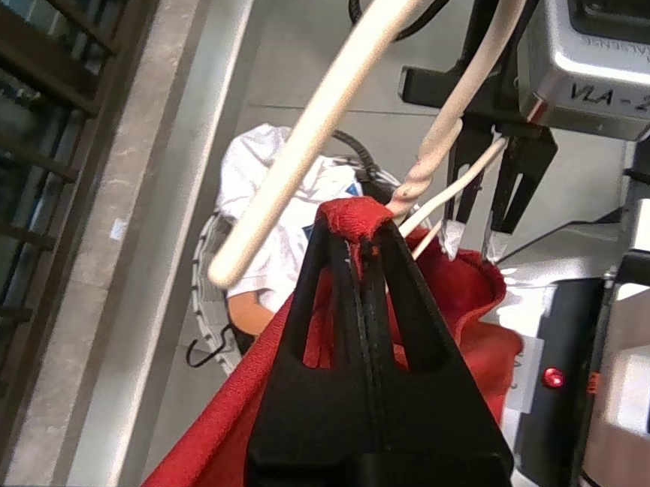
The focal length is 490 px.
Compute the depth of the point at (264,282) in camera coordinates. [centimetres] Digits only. 72.5
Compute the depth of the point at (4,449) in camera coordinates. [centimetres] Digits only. 80.3
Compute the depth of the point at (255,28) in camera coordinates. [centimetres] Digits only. 123.8
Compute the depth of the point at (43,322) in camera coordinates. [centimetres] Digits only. 84.7
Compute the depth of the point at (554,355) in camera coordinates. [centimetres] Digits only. 66.5
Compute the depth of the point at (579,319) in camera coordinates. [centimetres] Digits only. 66.7
